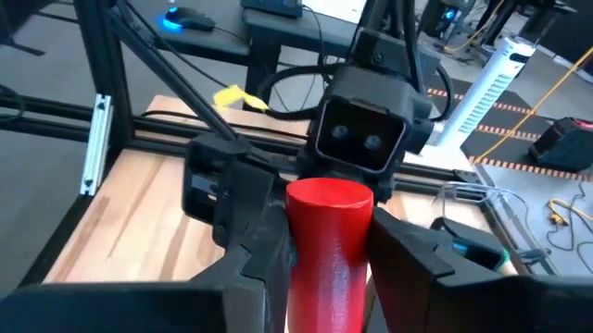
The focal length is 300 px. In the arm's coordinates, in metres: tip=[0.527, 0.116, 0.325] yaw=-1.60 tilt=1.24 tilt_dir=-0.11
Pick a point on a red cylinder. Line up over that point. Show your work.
Red cylinder: pixel (328, 202)
Spot straight below the gripper: (330, 219)
Gap right in the image ≈ -0.007 m
Gap up in the image ≈ -0.009 m (as if seen from straight overhead; perspective puts the point's pixel above the landing spot)
Image right, in the arm's axes = (cos(yaw), sin(yaw)) = (cos(-1.60), sin(-1.60)) = (-0.029, -1.000)
Image up, in the arm's axes = (-sin(yaw), cos(yaw)) = (1.000, -0.029)
Move = gap right × image right + gap up × image up = -0.007 × (-0.029, -1.000) + (-0.009) × (1.000, -0.029) = (-0.009, 0.007) m
Target = tip + move = (0.527, 0.116) + (-0.009, 0.007) = (0.518, 0.123) m
Length of the move = √((-0.009)² + 0.007²) = 0.011 m
Lined up to begin with (within 0.02 m)? 0.011 < 0.02, so yes
